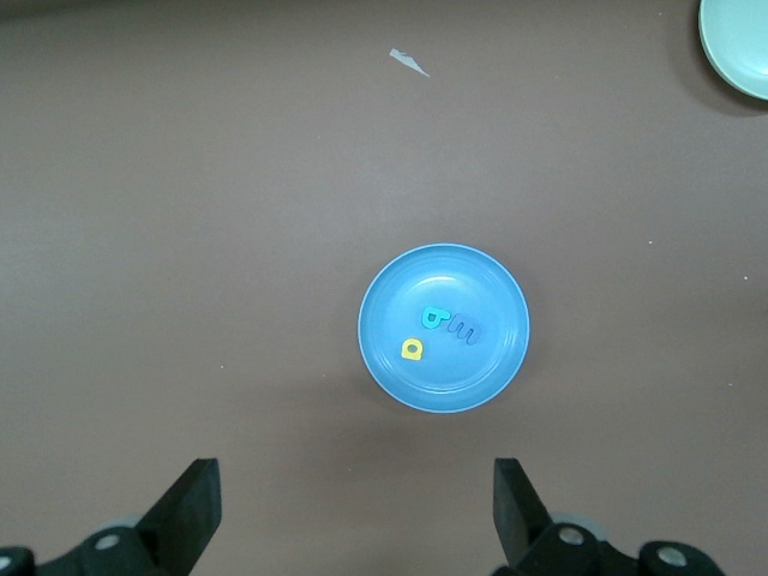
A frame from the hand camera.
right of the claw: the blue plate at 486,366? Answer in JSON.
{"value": true}

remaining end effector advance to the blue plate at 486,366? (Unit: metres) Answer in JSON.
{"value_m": 0.383}

